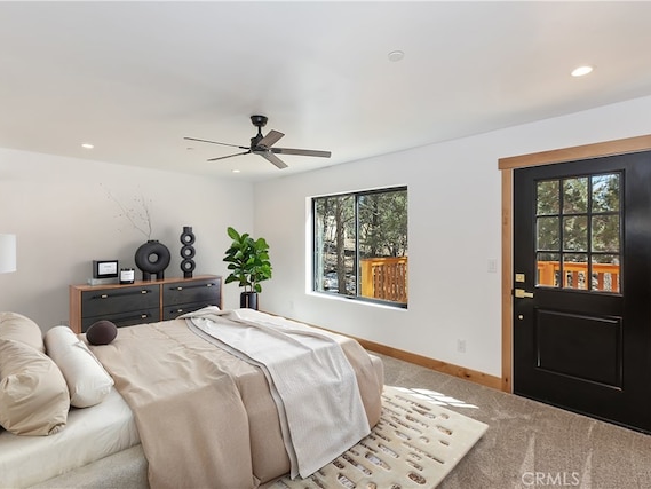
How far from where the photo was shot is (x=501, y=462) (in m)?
2.07

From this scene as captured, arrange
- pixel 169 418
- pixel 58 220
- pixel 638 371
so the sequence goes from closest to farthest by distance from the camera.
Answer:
pixel 169 418, pixel 638 371, pixel 58 220

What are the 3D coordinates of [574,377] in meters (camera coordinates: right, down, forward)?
(2.00, 1.06, 2.67)

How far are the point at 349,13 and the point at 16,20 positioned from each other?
5.00 feet

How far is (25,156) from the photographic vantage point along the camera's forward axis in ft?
13.4

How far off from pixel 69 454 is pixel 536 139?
3638mm

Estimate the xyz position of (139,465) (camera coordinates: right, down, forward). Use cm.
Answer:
(-80, 95, 152)

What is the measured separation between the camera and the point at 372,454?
2112 mm

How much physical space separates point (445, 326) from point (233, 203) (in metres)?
3.96

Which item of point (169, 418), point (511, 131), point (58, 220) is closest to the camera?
point (169, 418)

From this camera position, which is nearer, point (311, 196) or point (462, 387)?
point (462, 387)

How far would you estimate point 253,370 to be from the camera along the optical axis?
79.4 inches

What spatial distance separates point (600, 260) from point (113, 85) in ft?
12.1

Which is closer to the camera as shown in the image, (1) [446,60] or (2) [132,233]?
(1) [446,60]

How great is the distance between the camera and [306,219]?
516cm

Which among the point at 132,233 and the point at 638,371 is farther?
the point at 132,233

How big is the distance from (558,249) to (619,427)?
136 cm

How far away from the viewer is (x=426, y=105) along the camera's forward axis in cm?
255

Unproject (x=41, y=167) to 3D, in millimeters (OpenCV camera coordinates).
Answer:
(-3311, -898, 4189)

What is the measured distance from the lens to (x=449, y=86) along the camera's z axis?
7.28 feet

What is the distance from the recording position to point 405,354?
12.6 ft

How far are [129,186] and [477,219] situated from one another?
4.45 meters

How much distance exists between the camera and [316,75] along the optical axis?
82.5 inches
